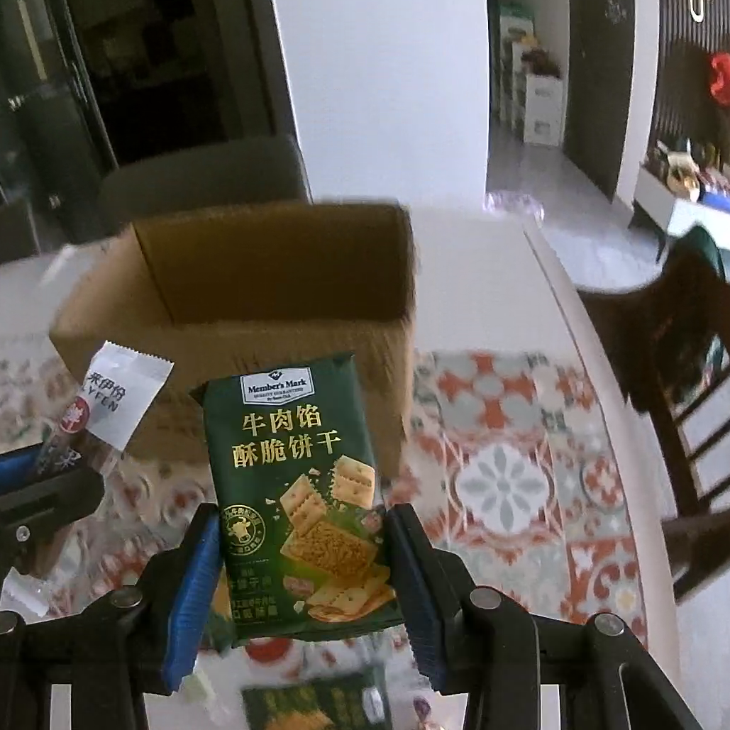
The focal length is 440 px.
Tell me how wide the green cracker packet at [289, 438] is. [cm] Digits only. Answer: 4.1
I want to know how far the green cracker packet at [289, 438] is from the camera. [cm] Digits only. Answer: 11.8
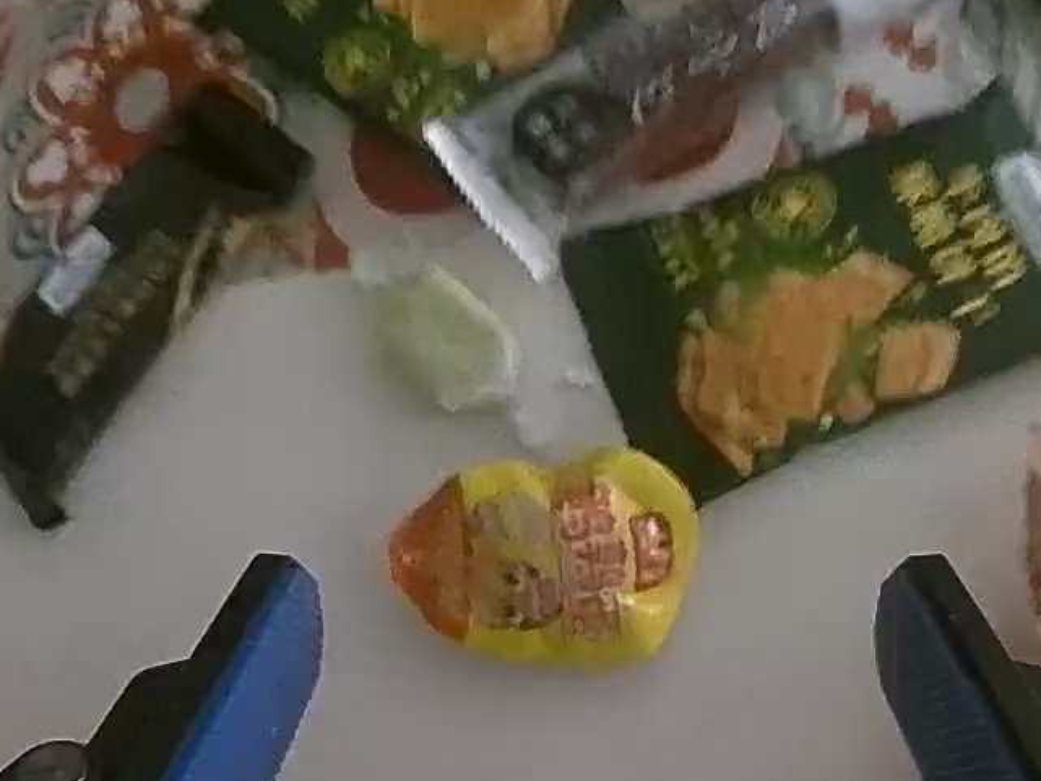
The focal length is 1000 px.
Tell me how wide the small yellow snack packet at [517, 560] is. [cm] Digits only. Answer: 3.0
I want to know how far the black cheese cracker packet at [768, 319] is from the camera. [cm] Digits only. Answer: 15.9
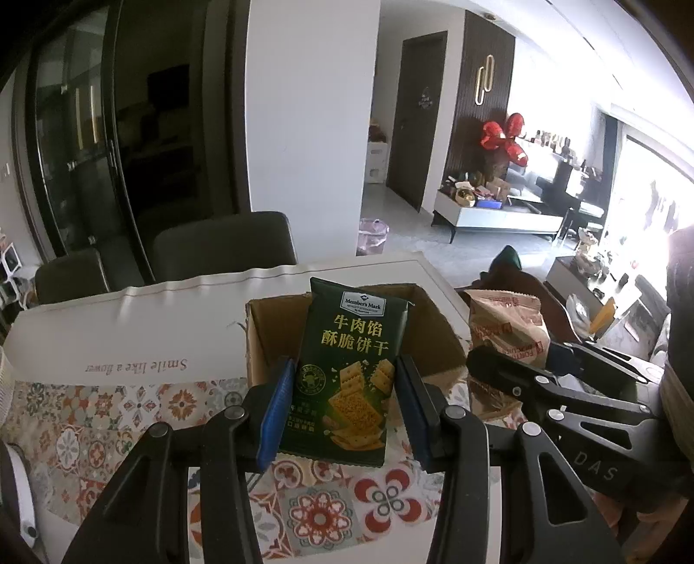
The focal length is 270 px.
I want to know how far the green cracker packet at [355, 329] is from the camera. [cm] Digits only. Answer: 11.7
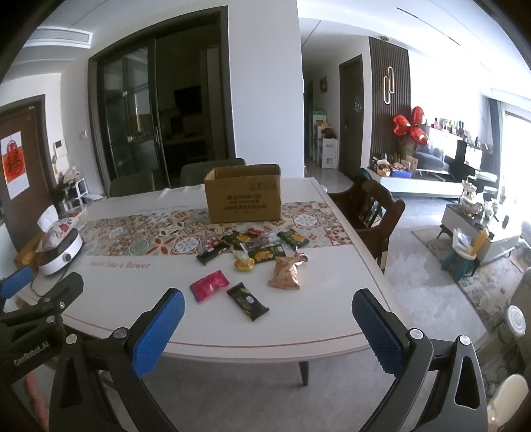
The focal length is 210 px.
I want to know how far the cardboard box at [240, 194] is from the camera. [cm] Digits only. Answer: 59.8
